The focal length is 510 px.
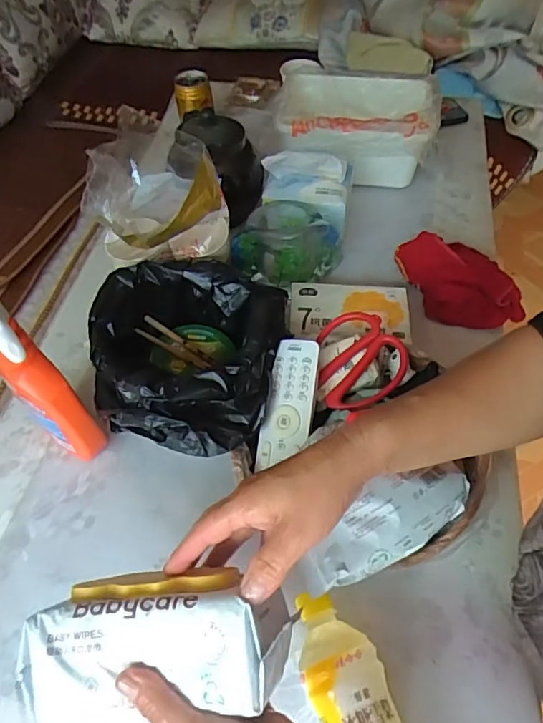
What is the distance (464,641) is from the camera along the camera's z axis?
46.4 centimetres

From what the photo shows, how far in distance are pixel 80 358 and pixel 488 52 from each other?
1584 millimetres

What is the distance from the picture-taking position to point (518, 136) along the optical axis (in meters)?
1.550

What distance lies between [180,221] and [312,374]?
203 millimetres

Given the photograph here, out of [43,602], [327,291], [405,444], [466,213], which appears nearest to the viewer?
[405,444]

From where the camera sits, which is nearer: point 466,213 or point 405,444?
point 405,444

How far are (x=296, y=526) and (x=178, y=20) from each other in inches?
68.41

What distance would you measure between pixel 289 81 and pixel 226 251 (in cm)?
40.1

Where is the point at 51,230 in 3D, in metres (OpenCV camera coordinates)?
(-0.479, -0.287, 1.111)

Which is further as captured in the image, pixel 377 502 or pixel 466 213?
pixel 466 213

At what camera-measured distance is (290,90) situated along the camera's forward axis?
32.57 inches

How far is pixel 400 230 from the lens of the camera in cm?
77.3

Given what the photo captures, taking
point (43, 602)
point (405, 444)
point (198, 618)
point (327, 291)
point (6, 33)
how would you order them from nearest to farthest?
1. point (198, 618)
2. point (405, 444)
3. point (43, 602)
4. point (327, 291)
5. point (6, 33)

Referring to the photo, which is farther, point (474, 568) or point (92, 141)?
point (92, 141)

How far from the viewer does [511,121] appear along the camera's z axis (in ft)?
5.003

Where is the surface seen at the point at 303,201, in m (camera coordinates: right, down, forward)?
(0.044, -0.221, 0.704)

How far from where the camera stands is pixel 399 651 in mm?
465

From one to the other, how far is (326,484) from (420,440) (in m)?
0.075

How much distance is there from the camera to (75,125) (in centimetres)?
143.6

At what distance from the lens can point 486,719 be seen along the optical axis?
0.432 metres

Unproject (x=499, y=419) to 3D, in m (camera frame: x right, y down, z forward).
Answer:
(0.160, 0.041, 0.358)

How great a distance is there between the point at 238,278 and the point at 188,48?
1454 mm

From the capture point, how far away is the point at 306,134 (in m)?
0.747
